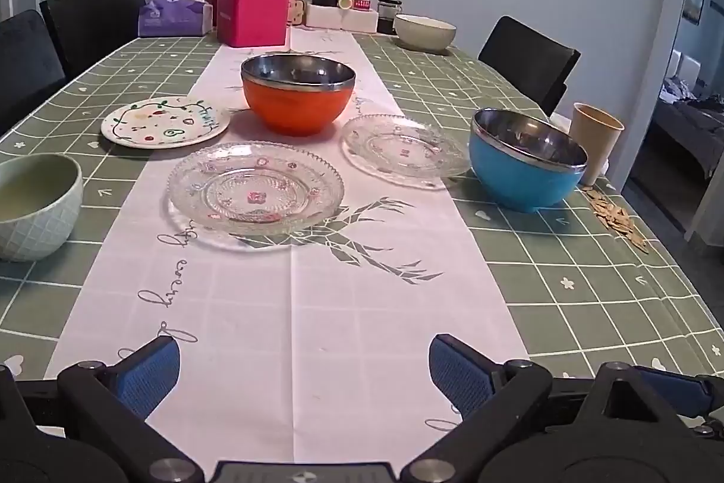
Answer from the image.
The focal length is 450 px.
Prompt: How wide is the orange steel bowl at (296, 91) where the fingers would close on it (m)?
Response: 0.112

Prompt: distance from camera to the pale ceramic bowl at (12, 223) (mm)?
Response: 234

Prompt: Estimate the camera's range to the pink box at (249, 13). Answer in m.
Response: 0.774

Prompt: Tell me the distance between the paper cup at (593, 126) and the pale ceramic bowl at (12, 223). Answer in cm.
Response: 57.2

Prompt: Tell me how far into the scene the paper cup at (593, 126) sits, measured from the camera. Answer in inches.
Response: 17.0

